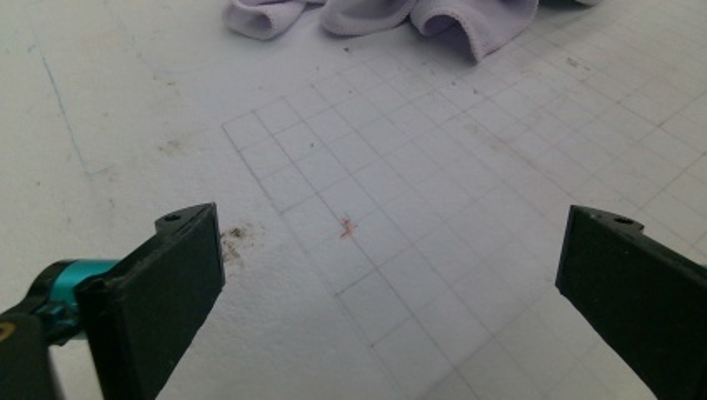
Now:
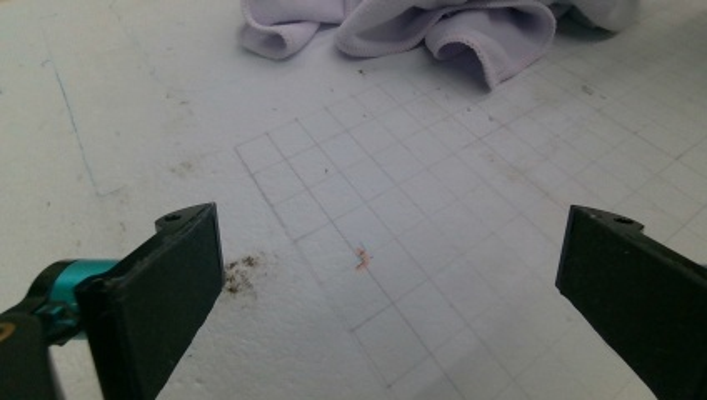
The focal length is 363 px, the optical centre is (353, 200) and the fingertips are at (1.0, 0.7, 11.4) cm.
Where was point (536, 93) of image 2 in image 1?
[521, 66]
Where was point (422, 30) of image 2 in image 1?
[407, 6]
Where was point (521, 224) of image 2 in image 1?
[503, 191]
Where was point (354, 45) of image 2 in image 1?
[339, 23]
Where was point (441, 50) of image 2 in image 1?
[426, 25]
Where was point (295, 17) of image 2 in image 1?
out of view
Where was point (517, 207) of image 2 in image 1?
[500, 175]
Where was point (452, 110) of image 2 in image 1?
[437, 85]
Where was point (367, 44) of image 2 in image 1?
[352, 21]
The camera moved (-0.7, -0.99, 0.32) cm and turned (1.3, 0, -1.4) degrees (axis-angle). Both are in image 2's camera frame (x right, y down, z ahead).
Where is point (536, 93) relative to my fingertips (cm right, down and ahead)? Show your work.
Match in image 1: (521, 66)
Lens distortion: small
Without the rotation = (521, 66) rotated by (-1.3, 0, 1.4) degrees = (523, 79)
Shift in y = 79 - 93 = -14 px
Pixels from centre = 79 - 200 = -121 px
Depth = (focal length * move down - pixels from centre * move ahead) / shift = (363 * (-0.99) - (-121) * 0.32) / (-14) = (-359.37 - (-38.72)) / (-14) = -320.65 / (-14) = 22.9 cm
Right of the camera = (x - centre x) * depth / focal length = (536 - 353) * 22.9 / 363 = 11.5 cm
Down from the camera = (y - centre y) * depth / focal length = (93 - 200) * 22.9 / 363 = -6.8 cm
Offset = (right, down, depth) - fingertips = (11.5, -6.8, 22.9) - (1.0, 0.7, 11.4) = (10.5, -7.5, 11.5) cm
Between the fingers? no
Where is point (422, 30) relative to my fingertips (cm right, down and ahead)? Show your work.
Match in image 1: (407, 6)
Lens distortion: small
Without the rotation = (407, 6) rotated by (-1.3, 0, 1.4) degrees = (411, 18)
Shift in y = 18 - 30 = -12 px
Pixels from centre = 18 - 200 = -182 px
Depth = (focal length * move down - pixels from centre * move ahead) / shift = (363 * (-0.99) - (-182) * 0.32) / (-12) = (-359.37 - (-58.24)) / (-12) = -301.13 / (-12) = 25.1 cm
Right of the camera = (x - centre x) * depth / focal length = (422 - 353) * 25.1 / 363 = 4.8 cm
Down from the camera = (y - centre y) * depth / focal length = (30 - 200) * 25.1 / 363 = -11.8 cm
Offset = (right, down, depth) - fingertips = (4.8, -11.8, 25.1) - (1.0, 0.7, 11.4) = (3.8, -12.5, 13.7) cm
Between the fingers? no
